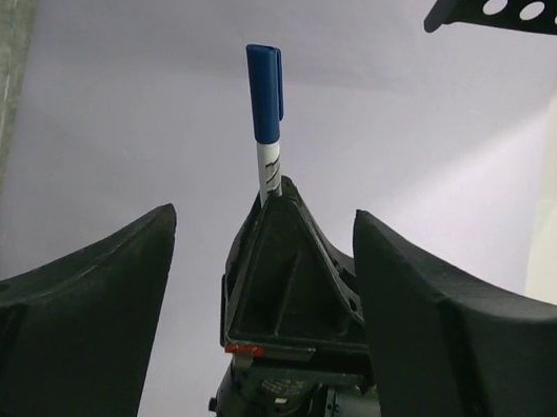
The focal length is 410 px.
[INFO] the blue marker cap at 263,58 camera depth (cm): 15
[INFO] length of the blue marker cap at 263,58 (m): 0.04
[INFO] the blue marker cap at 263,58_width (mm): 12
